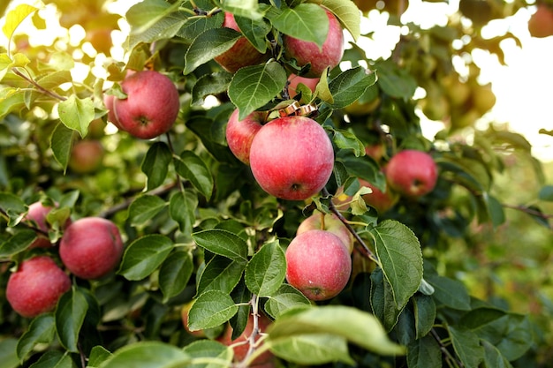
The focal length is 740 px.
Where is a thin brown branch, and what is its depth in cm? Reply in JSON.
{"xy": [39, 86], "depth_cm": 76.7}
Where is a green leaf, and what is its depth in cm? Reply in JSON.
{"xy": [336, 326], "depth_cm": 47.3}
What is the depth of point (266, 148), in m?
0.657
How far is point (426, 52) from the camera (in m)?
1.119
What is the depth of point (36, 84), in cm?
76.0
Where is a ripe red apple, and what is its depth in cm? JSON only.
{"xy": [291, 157], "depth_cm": 64.9}
